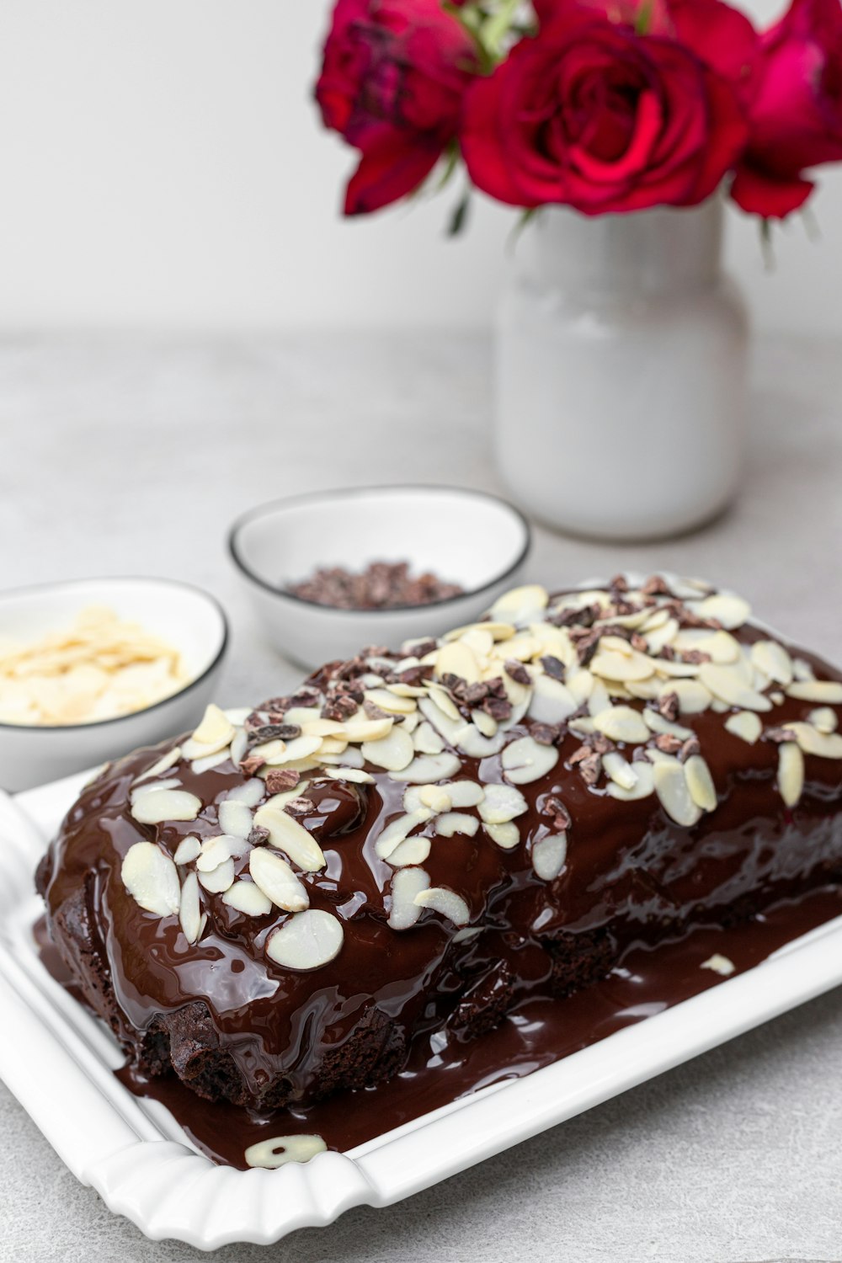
What's the camera's distance to the white ceramic vase, in mm?
approximately 740 mm
i need the depth for the almond flake topping @ column 285, row 1151
(Unit: mm)
approximately 513 mm
If you measured straight from the spot at column 755, row 732 to the red rose @ column 604, row 116 with a ruler, what would you get, in mm?
approximately 209 mm
